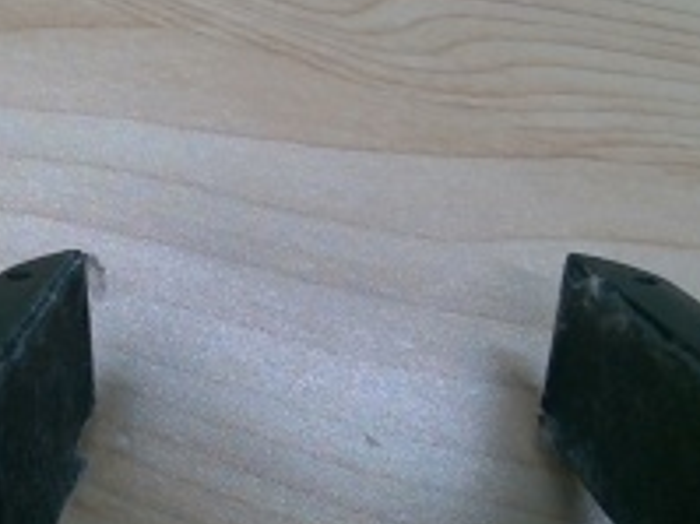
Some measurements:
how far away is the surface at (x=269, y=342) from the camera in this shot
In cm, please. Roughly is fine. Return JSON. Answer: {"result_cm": 11}
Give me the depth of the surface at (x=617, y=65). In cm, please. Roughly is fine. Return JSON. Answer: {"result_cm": 14}
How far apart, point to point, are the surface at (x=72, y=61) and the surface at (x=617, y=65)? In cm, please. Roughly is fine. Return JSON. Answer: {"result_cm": 10}
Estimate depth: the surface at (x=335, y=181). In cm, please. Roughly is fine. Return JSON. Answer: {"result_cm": 12}
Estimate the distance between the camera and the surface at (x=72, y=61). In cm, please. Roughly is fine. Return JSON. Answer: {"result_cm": 13}
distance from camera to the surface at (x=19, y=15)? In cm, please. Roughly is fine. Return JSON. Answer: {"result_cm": 13}
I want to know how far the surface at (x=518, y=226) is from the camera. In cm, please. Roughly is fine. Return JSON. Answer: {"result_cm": 12}
